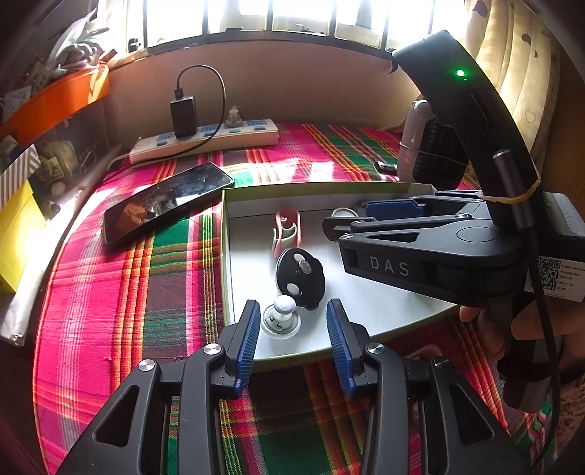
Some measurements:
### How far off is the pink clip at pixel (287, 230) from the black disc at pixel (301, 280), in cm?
They're about 5.3 cm apart.

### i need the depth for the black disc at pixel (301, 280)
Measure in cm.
Around 15.1 cm.

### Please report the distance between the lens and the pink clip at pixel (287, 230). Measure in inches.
7.4 in from the camera.

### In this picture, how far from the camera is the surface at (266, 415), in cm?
10.8 cm from the camera.

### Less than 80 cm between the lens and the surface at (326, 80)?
yes

